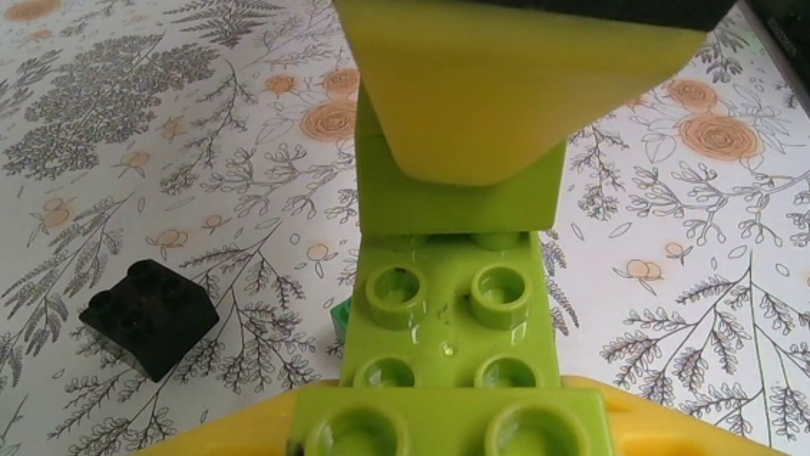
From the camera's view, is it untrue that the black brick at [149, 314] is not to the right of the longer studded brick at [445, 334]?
no
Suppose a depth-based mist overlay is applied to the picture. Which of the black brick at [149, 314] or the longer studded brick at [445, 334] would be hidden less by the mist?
the longer studded brick
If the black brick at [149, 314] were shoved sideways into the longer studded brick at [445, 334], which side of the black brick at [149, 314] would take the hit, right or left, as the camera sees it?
right
